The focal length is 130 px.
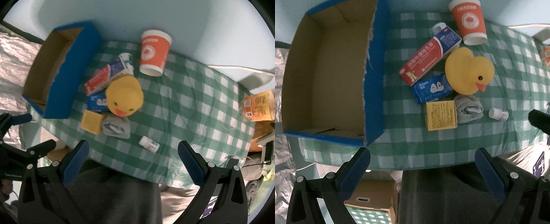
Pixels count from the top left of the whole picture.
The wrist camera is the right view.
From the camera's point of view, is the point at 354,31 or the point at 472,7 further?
the point at 354,31

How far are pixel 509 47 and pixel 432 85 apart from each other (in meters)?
0.294

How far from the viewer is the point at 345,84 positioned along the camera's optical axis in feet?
0.904

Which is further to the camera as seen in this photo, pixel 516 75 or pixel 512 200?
pixel 516 75

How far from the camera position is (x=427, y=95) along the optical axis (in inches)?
9.78

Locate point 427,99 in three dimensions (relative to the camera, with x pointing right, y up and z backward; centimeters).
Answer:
(2.9, 2.5, -25.0)

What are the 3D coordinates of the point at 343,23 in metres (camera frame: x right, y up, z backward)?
(-0.201, 0.246, -0.254)

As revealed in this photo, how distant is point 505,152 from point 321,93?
20.86 inches

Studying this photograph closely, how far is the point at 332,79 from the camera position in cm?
27.9

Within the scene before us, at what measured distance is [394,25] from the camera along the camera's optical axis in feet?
0.890

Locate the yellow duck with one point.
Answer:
[470, 71]

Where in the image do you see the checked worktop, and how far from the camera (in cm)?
[515,75], 26.7 cm

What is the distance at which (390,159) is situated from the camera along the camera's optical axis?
11.21 inches

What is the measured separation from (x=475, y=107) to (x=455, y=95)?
5.4 cm

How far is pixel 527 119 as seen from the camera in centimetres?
26.4

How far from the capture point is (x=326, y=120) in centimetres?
27.9

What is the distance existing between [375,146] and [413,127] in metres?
0.102

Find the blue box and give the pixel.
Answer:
(375, 59)

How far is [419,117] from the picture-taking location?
0.279 m

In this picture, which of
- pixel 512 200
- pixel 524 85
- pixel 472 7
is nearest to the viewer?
pixel 512 200
